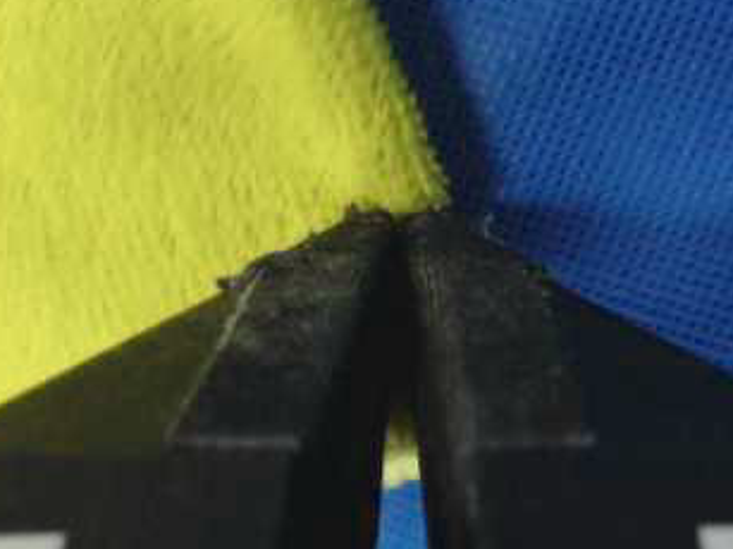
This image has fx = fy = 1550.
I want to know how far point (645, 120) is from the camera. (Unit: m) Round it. 0.16 m
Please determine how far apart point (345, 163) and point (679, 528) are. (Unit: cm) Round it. 8 cm
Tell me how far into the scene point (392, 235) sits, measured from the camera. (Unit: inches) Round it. 6 in
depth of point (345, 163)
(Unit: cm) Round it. 16 cm
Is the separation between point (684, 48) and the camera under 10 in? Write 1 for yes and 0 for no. 1
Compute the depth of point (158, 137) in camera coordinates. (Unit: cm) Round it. 16 cm
